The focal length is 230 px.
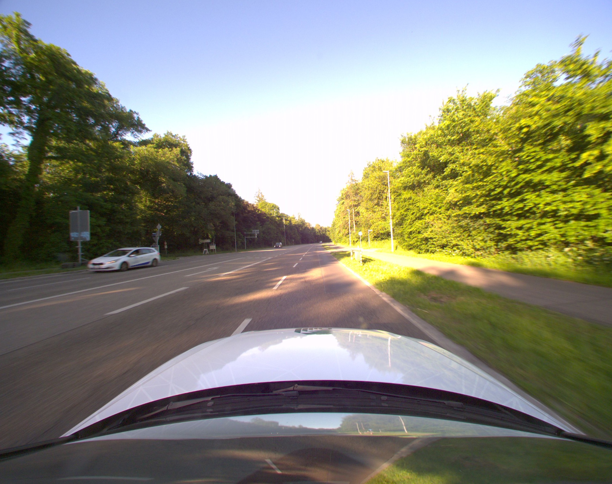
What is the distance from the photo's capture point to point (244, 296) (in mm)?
6645

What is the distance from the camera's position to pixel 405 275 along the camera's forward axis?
34.0 ft

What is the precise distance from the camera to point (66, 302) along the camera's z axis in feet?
21.1

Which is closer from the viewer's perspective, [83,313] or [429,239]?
[83,313]

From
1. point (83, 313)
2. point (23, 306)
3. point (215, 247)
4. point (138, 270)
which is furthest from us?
point (215, 247)

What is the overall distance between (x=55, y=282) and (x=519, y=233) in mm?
20590

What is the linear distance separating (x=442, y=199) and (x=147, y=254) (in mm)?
22144

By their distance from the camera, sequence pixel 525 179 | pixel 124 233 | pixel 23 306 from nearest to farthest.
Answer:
pixel 23 306 → pixel 525 179 → pixel 124 233

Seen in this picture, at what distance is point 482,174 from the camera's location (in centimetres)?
1104

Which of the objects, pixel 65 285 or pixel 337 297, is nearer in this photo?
pixel 337 297

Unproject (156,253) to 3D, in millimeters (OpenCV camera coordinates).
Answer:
(-11573, 989, 17198)

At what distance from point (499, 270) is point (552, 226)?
96.0 inches

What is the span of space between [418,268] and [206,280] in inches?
402

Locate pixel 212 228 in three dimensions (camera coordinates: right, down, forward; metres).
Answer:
(-16.78, -2.03, 39.25)

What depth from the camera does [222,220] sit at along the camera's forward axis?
41.4m

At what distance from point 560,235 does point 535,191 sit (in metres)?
1.94

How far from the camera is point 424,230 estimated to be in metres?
17.4

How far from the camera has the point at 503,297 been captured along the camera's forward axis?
5.92 m

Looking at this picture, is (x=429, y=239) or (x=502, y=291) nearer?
(x=502, y=291)

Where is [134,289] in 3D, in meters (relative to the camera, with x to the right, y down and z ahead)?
(-6.30, 1.71, 8.19)

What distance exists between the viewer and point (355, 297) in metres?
6.44

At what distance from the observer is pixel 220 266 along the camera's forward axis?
16.2 m

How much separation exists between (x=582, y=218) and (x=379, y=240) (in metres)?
34.3
